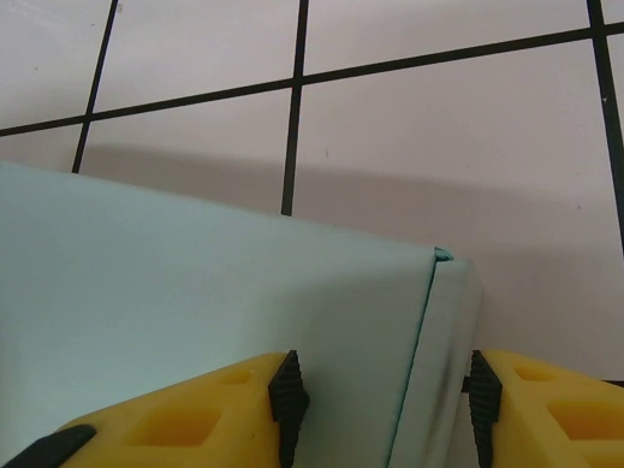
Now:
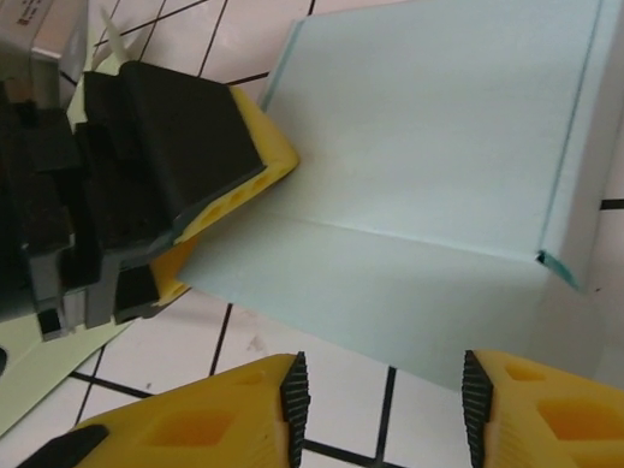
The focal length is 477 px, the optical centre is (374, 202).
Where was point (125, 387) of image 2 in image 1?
out of view
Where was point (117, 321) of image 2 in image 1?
out of view
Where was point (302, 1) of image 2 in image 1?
[95, 14]
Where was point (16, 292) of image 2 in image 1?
out of view
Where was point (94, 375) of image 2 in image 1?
out of view
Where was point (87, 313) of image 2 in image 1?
out of view
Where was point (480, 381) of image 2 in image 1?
on the gripper
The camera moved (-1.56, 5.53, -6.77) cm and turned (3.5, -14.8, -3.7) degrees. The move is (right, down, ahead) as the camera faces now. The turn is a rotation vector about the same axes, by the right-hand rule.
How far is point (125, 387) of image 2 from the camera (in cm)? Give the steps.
Same point in image 1: out of view, so can't triangulate
Depth ≈ 26.1 cm
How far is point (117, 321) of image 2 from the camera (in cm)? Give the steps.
Same point in image 1: out of view, so can't triangulate
Depth ≈ 19.9 cm
